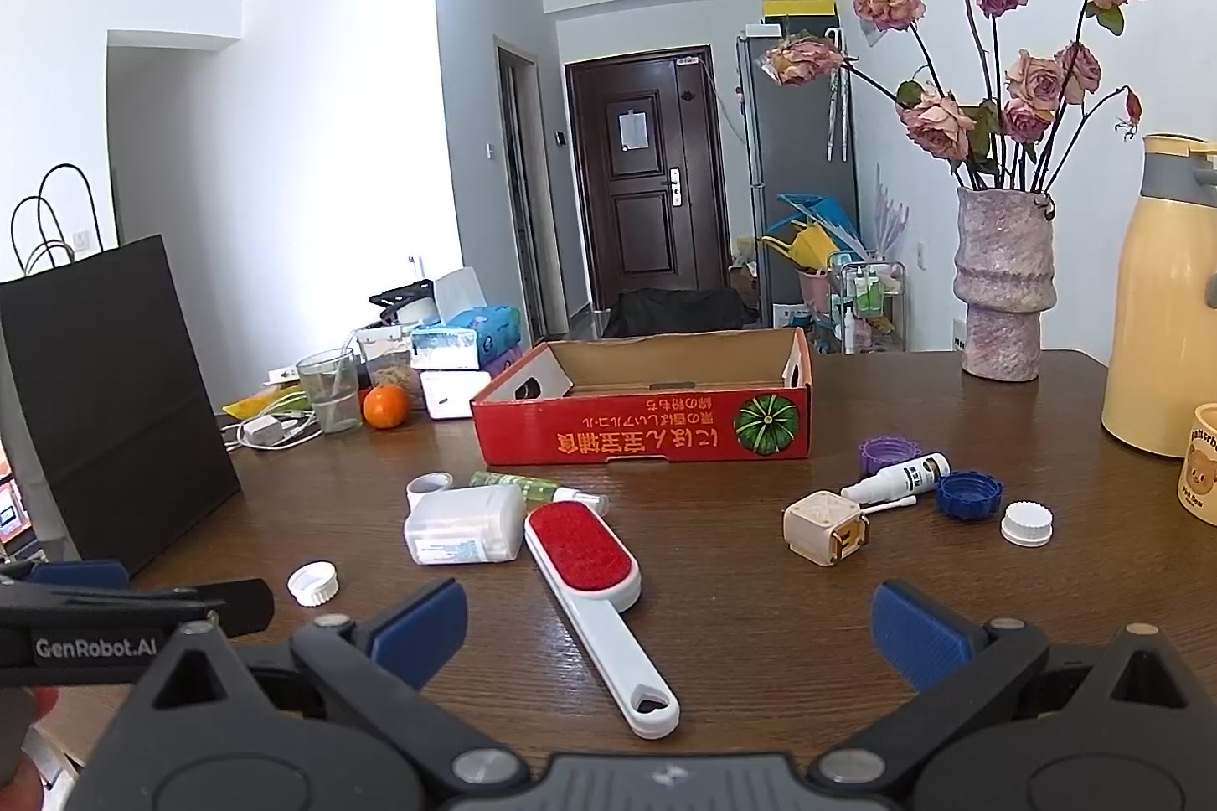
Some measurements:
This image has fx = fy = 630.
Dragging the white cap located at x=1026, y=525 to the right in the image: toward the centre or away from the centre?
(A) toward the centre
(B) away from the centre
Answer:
B
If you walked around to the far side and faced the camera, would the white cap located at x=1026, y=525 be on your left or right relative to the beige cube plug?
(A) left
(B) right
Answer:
A
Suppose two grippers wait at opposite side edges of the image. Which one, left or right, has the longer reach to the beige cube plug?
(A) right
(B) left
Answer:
B
